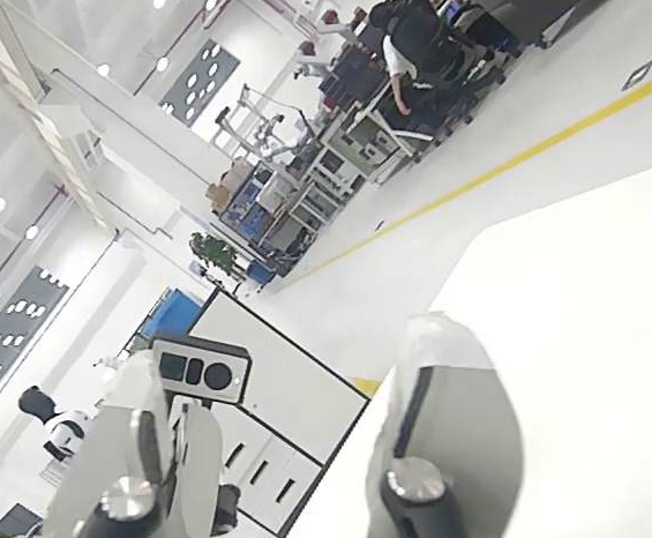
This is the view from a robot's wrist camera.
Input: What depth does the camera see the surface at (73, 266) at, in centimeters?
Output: 735.4 cm
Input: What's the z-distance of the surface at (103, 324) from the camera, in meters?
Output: 7.061 m
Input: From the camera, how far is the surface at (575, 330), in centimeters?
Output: 45.8 cm
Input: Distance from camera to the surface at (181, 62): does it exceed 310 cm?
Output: yes
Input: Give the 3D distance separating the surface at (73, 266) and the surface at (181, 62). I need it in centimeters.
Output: 308.8 cm
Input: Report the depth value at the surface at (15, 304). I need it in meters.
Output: 7.008 m
